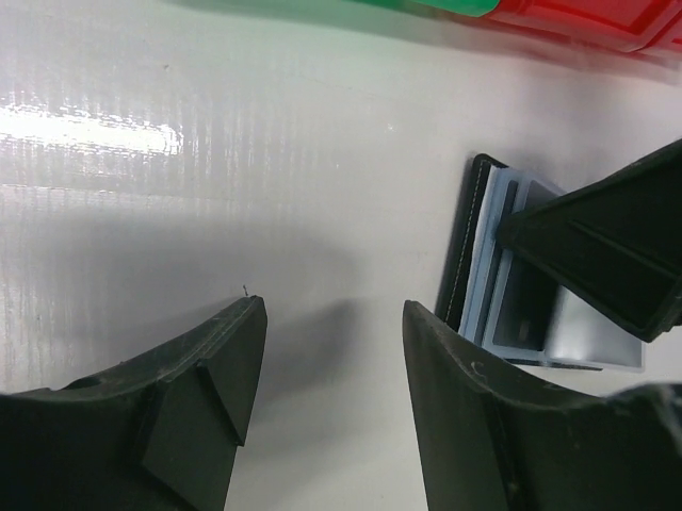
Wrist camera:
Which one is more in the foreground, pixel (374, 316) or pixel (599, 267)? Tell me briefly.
That would be pixel (599, 267).

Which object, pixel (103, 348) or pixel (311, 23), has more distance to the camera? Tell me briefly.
Pixel (311, 23) lies farther out.

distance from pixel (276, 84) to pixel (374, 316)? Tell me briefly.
Approximately 103 mm.

